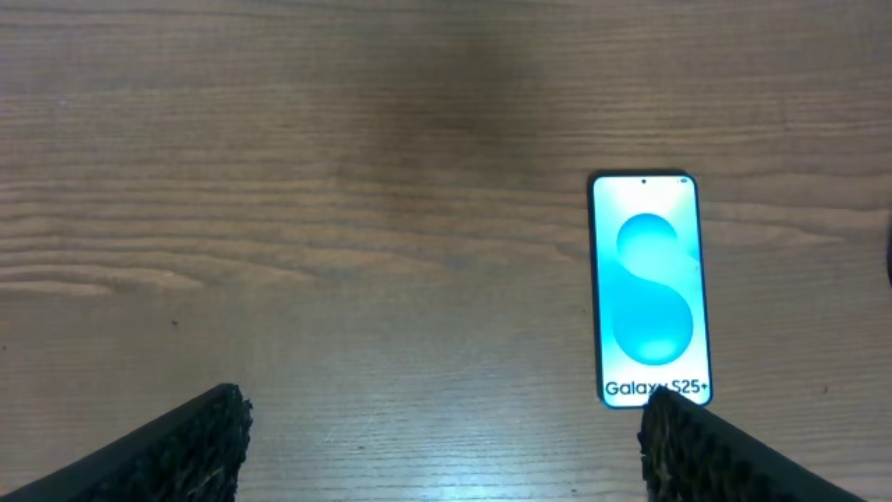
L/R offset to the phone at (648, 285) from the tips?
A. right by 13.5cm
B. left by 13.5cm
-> A
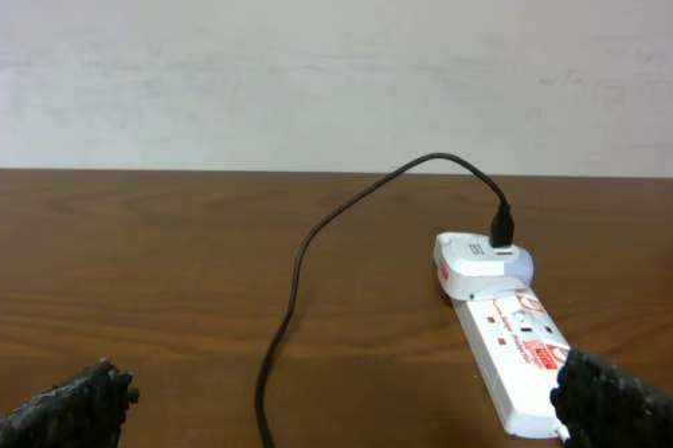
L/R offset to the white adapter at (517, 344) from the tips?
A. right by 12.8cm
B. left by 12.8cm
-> A
